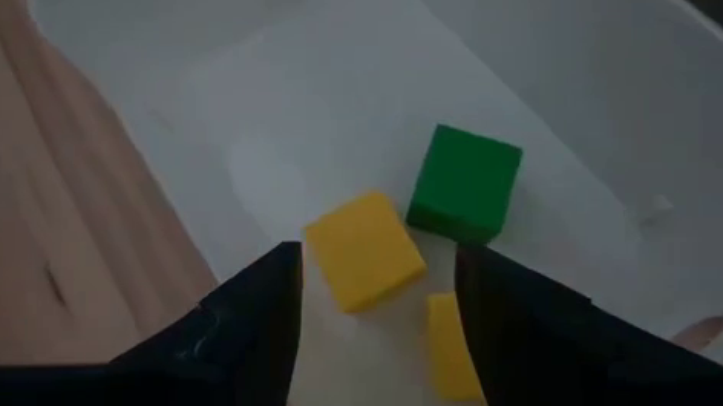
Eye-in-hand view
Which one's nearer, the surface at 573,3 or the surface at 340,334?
the surface at 573,3
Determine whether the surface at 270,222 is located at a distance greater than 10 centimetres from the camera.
yep
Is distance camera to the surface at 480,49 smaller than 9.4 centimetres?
nope
